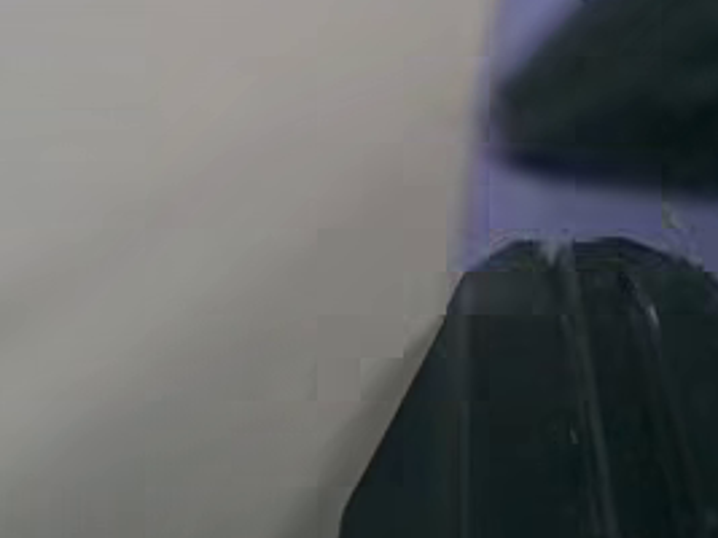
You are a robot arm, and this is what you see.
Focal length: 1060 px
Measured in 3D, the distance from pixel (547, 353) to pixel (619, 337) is 0.5cm.
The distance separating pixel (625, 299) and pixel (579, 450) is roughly 1.6cm.
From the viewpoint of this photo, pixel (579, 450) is 6.3cm away.
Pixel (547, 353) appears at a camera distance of 6.9cm.
